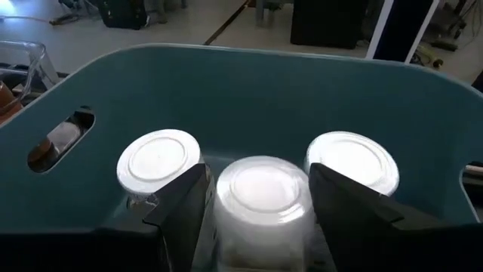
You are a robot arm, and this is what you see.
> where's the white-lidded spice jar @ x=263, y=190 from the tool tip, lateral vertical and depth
Left 0.0 in; down 0.2 in; back 0.1 in
